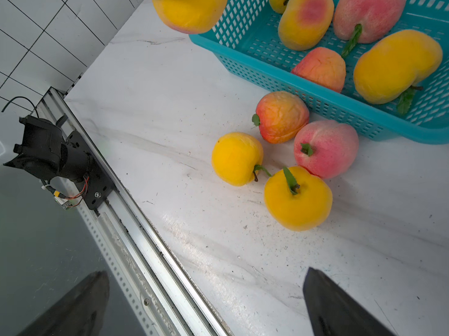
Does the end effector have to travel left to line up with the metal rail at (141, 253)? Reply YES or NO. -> YES
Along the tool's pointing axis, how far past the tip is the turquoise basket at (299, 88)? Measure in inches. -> ~7.6 inches
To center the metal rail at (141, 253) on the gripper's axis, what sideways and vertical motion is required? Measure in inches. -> 4.6 inches left / 8.1 inches down
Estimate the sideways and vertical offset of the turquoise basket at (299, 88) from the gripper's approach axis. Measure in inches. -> 4.3 inches right / 2.2 inches up
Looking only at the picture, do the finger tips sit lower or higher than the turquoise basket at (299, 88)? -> lower
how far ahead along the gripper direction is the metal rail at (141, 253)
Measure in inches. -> ~7.9 inches
